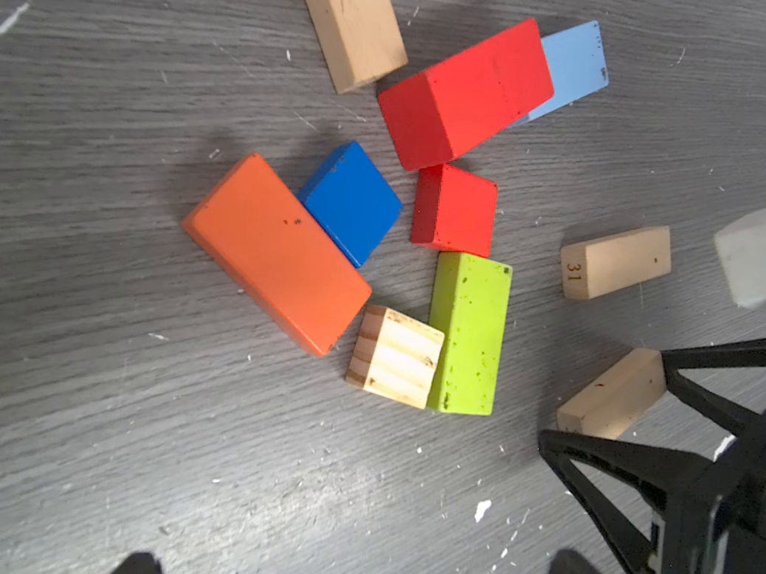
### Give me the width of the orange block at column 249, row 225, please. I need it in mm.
31 millimetres

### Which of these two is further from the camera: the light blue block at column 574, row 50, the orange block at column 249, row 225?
the light blue block

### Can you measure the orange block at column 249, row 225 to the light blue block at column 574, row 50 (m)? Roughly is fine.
0.17 metres

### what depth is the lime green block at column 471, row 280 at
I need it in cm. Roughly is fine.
20 centimetres

